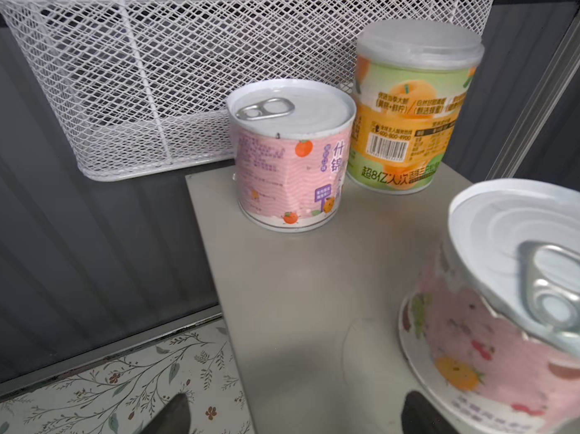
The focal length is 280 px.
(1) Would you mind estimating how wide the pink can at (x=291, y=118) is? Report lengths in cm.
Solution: About 6.7 centimeters.
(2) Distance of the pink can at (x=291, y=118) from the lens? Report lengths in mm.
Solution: Somewhere near 153 millimeters.
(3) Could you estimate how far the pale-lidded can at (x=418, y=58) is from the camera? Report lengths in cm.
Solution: 15.5 centimeters, roughly.
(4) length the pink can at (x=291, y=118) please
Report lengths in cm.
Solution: 9.5 centimeters or so.
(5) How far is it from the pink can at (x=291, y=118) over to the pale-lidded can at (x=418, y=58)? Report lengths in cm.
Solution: Somewhere around 7.7 centimeters.
